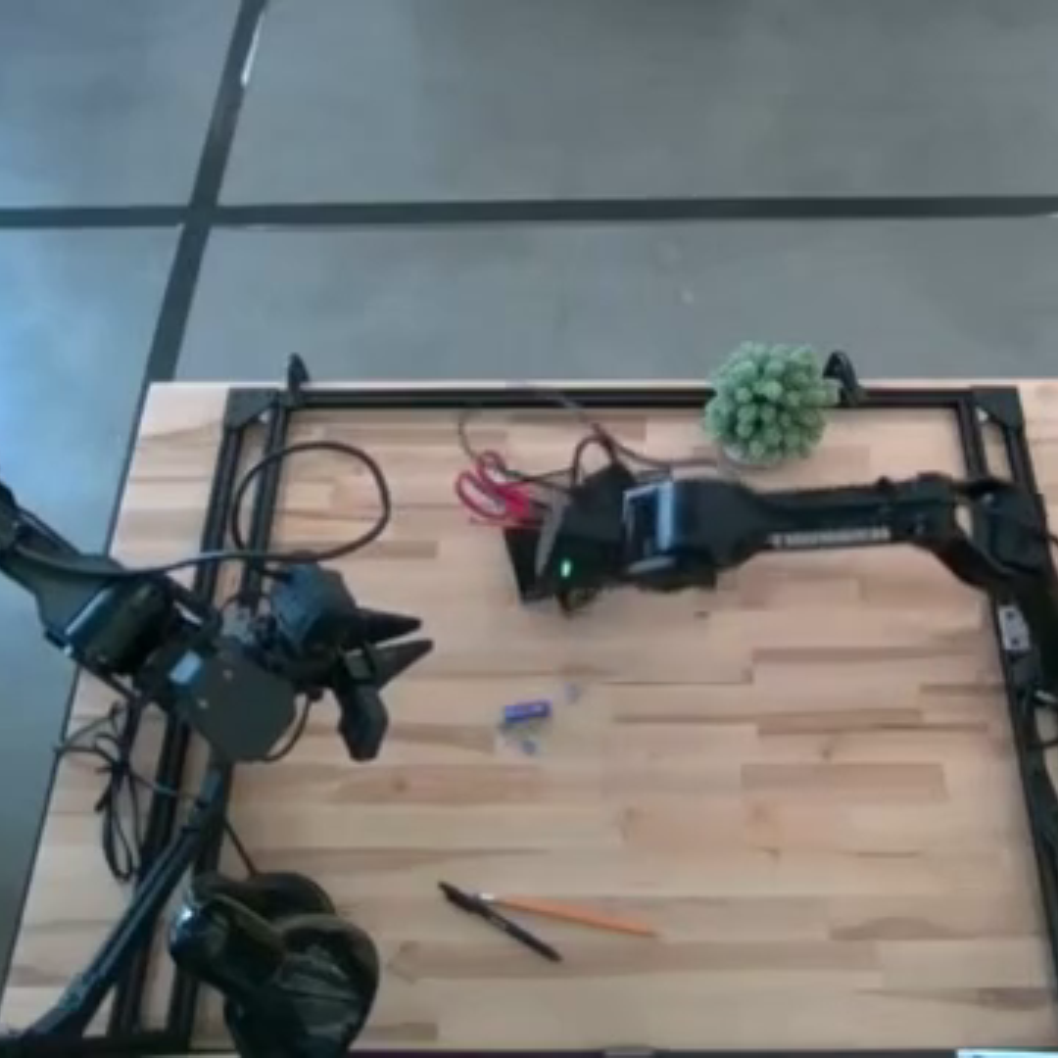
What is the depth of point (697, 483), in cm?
75.0
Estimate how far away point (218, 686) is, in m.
0.600
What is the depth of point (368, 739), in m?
0.686
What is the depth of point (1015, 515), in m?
0.716
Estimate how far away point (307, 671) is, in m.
0.708
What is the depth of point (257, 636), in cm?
69.9
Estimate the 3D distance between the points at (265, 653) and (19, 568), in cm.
17.6
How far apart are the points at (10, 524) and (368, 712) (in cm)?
28.8
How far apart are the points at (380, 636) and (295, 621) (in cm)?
10.9
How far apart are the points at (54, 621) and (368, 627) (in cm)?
22.9
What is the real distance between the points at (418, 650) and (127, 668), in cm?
22.2
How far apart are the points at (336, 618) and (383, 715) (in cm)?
7.9
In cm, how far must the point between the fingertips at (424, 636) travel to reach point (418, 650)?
2.1
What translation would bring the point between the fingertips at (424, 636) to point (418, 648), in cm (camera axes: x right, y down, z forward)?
-0.1, 0.7, -2.2
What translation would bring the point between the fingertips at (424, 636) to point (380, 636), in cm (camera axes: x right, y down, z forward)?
-3.5, -0.1, -0.9
